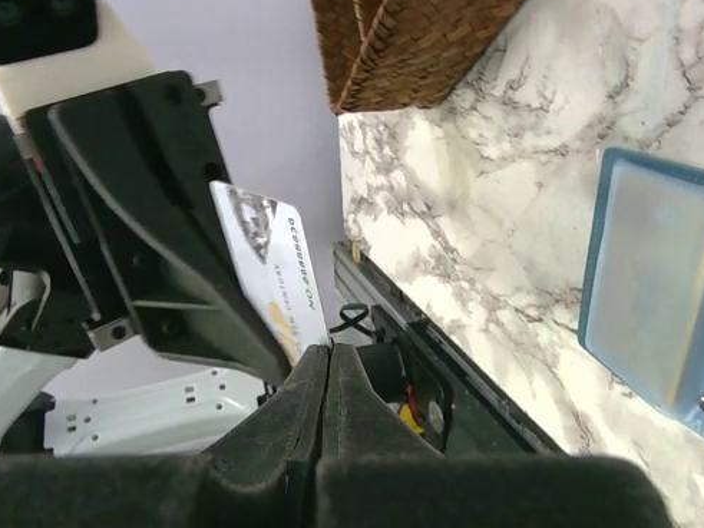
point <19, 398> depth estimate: 0.385m
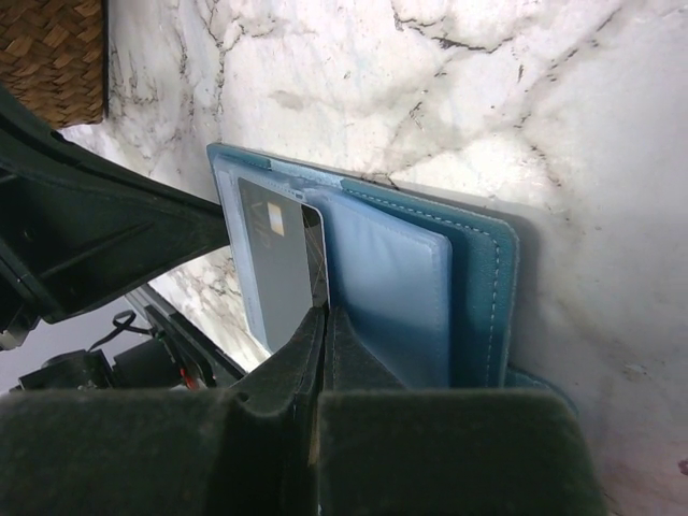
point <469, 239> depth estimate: 0.097m
